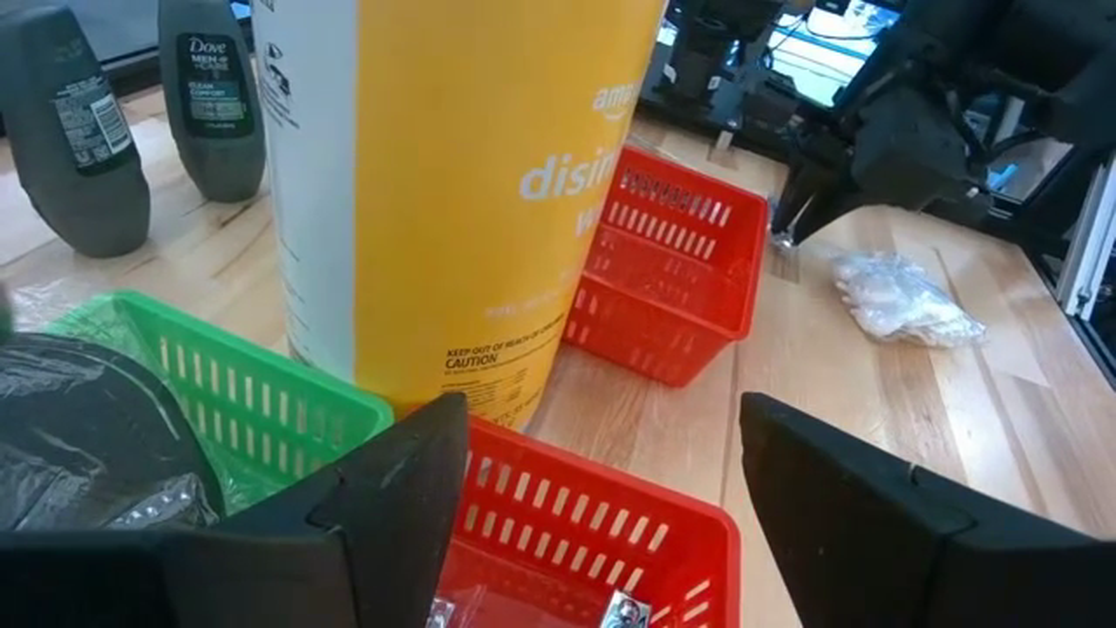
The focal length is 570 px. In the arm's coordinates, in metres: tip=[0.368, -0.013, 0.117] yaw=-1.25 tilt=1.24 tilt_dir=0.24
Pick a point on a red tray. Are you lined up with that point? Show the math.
Red tray: pixel (640, 314)
Going straight down, the gripper lands: below the picture
Error right in the picture ≈ 0.045 m
Error up in the picture ≈ 0.138 m
Picture right, in the arm's axes = (cos(yaw), sin(yaw)) = (cos(-1.25), sin(-1.25)) = (0.315, -0.949)
Picture up, in the arm's axes = (-sin(yaw), cos(yaw)) = (0.949, 0.315)
Move = error right × picture right + error up × picture up = 0.045 × (0.315, -0.949) + 0.138 × (0.949, 0.315) = (0.145, 0.001) m
Goal = tip + move = (0.368, -0.013) + (0.145, 0.001) = (0.513, -0.012) m
Length of the move = √(0.145² + 0.001²) = 0.145 m
Lined up (within 0.02 m)? 0.145 ≥ 0.02, so no
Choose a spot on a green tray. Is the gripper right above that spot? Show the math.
Green tray: pixel (281, 417)
Going straight down, the gripper lands: below the picture
Error right in the picture ≈ -0.093 m
Error up in the picture ≈ 0.062 m
Picture right, in the arm's axes = (cos(yaw), sin(yaw)) = (cos(-1.25), sin(-1.25)) = (0.315, -0.949)
Picture up, in the arm's axes = (-sin(yaw), cos(yaw)) = (0.949, 0.315)
Move = error right × picture right + error up × picture up = -0.093 × (0.315, -0.949) + 0.062 × (0.949, 0.315) = (0.030, 0.108) m
Goal = tip + move = (0.368, -0.013) + (0.030, 0.108) = (0.398, 0.095) m
Length of the move = √(0.030² + 0.108²) = 0.112 m
Lined up (within 0.02 m)? 0.112 ≥ 0.02, so no
